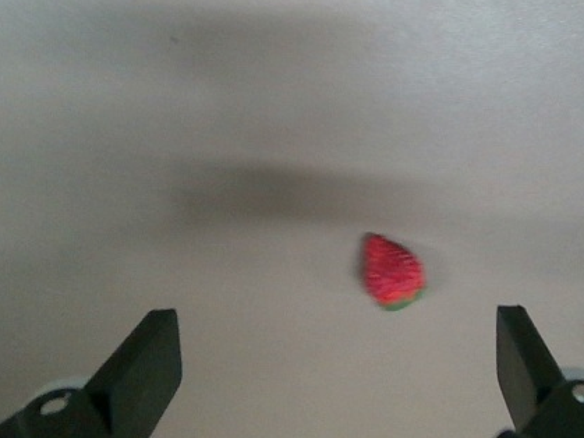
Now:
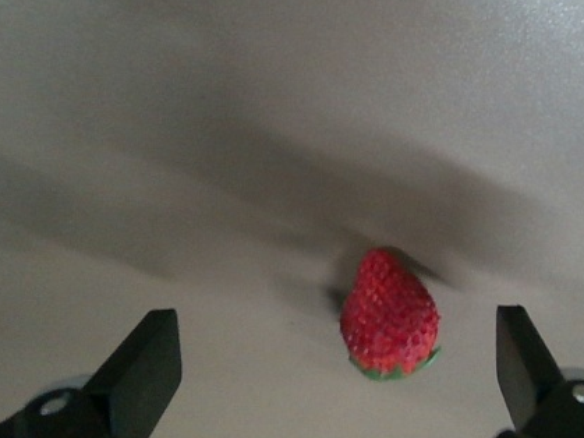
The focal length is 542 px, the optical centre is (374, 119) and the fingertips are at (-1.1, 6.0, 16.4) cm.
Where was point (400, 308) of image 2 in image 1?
[395, 261]
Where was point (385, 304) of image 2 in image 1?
[384, 261]
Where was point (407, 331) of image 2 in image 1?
[401, 273]
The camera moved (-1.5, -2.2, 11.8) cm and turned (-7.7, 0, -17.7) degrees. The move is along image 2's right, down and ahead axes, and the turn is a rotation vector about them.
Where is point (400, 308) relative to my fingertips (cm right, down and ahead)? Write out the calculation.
In image 1: (395, 261)
Lens distortion: small
With the camera's turn undone = (395, 261) rotated by (7.7, 0, 17.7) degrees = (362, 186)
Disparity in y = 186 - 308 = -122 px
Pixels from centre = 186 - 119 = 67 px
Depth = (focal length · move down - pixels from centre · move ahead) / disparity = (542 · (-2.2) - 67 · 11.8) / (-122) = (-1192.4 - 790.6) / (-122) = -1983 / (-122) = 16.3 cm
Right of the camera = (x - centre x) · depth / focal length = (400 - 374) · 16.3 / 542 = 0.8 cm
Down from the camera = (y - centre y) · depth / focal length = (308 - 119) · 16.3 / 542 = 5.7 cm
Offset = (right, down, depth) - fingertips = (0.8, 5.7, 16.3) - (-1.1, 6.0, 16.4) = (1.9, -0.3, -0.1) cm
Between the fingers? yes
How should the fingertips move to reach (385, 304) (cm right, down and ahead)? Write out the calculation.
In image 1: (384, 261)
Lens distortion: small
With the camera's turn undone = (384, 261) rotated by (7.7, 0, 17.7) degrees = (352, 183)
Disparity in y = 183 - 304 = -121 px
Pixels from centre = 183 - 119 = 64 px
Depth = (focal length · move down - pixels from centre · move ahead) / disparity = (542 · (-2.2) - 64 · 11.8) / (-121) = (-1192.4 - 755.2) / (-121) = -1947.6 / (-121) = 16.1 cm
Right of the camera = (x - centre x) · depth / focal length = (385 - 374) · 16.1 / 542 = 0.3 cm
Down from the camera = (y - centre y) · depth / focal length = (304 - 119) · 16.1 / 542 = 5.5 cm
Offset = (right, down, depth) - fingertips = (0.3, 5.5, 16.1) - (-1.1, 6.0, 16.4) = (1.4, -0.5, -0.3) cm
Between the fingers? yes
